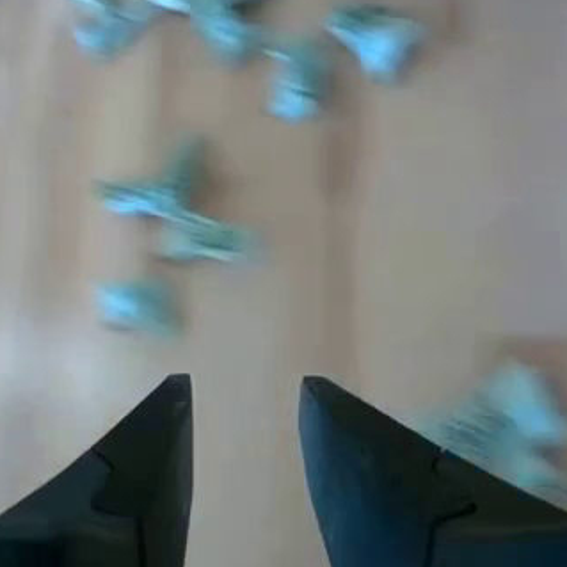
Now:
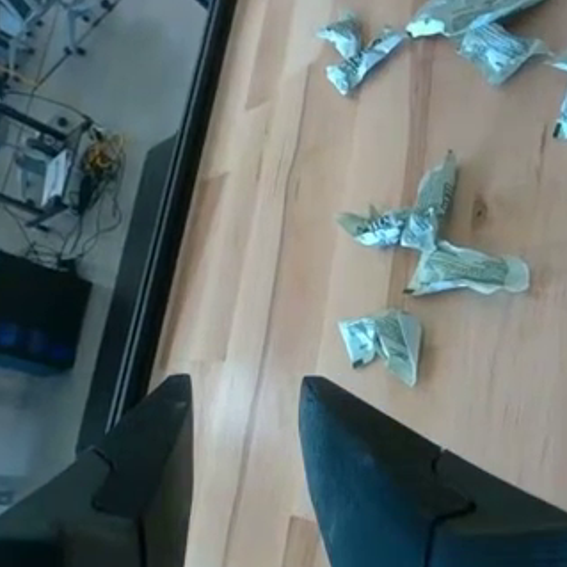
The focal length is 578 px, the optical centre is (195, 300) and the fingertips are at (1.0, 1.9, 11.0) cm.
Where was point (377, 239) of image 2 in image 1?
[130, 207]
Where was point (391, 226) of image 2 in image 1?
[142, 196]
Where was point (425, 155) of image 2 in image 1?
[172, 129]
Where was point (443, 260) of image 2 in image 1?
[189, 229]
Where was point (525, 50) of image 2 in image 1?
[251, 36]
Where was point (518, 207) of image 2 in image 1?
[247, 183]
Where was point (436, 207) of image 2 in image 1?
[182, 180]
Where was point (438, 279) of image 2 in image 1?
[185, 247]
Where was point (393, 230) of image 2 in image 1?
[144, 199]
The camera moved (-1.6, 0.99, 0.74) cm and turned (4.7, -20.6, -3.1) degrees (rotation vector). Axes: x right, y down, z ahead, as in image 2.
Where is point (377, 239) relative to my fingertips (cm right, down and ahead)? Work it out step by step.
Same point in image 1: (130, 207)
Lens distortion: small
Without the rotation = (130, 207) rotated by (-4.7, 20.6, 3.1) degrees = (345, 256)
Shift in x = 345 - 377 = -32 px
Pixels from centre = 345 - 195 = 150 px
Depth = (focal length * move right - pixels from centre * move ahead) / shift = (578 * (-1.6) - 150 * 0.74) / (-32) = (-924.8 - 111) / (-32) = -1035.8 / (-32) = 32.4 cm
Right of the camera = (x - centre x) * depth / focal length = (377 - 195) * 32.4 / 578 = 10.2 cm
Down from the camera = (y - centre y) * depth / focal length = (239 - 300) * 32.4 / 578 = -3.4 cm
From the fingertips = (right, down, depth) - fingertips = (10.2, -3.4, 32.4) - (1.0, 1.9, 11.0) = (9.2, -5.3, 21.4) cm
Would closing now pinch that exact spot? no
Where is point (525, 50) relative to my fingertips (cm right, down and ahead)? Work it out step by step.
Same point in image 1: (251, 36)
Lens distortion: small, but the point shifts too little to triangulate reliably
Depth ≈ 27.7 cm
Right of the camera ≈ 16.0 cm
Down from the camera ≈ -12.1 cm
From the fingertips = (right, down, depth) - fingertips = (16.0, -12.1, 27.7) - (1.0, 1.9, 11.0) = (15.0, -14.0, 16.7) cm
Would closing now pinch that exact spot? no
